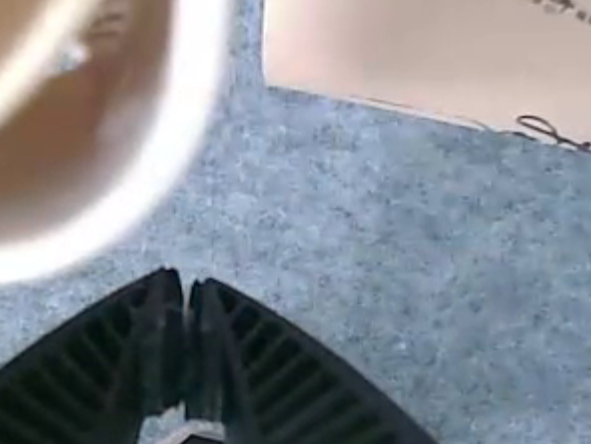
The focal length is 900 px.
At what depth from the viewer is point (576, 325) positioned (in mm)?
252

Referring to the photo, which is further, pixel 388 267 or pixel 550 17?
pixel 388 267

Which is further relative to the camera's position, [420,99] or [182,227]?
[182,227]

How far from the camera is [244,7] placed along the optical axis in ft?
0.692

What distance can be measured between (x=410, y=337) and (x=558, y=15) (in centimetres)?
11.9

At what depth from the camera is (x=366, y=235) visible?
23.7 cm

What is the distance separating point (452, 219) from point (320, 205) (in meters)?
0.034

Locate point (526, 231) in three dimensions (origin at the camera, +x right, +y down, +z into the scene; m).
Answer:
(0.059, 0.002, 0.239)

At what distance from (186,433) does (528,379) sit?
9.7cm

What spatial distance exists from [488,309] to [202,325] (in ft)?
0.463

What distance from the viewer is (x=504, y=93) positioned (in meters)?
0.165

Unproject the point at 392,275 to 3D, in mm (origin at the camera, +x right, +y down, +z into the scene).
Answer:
(25, 14, 242)

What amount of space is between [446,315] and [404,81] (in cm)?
10.0

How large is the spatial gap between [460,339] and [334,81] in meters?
0.109

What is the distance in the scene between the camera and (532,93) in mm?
164

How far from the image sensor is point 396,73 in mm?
162

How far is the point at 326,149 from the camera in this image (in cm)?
22.7

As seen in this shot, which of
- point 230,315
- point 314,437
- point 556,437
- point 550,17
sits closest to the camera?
point 314,437

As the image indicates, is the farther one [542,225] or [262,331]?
[542,225]

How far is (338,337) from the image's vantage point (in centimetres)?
25.0

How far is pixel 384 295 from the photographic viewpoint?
24.5cm

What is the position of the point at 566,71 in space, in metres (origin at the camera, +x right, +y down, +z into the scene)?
(0.047, -0.026, 0.159)

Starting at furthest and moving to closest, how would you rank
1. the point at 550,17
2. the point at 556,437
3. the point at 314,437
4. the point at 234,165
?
the point at 556,437
the point at 234,165
the point at 550,17
the point at 314,437
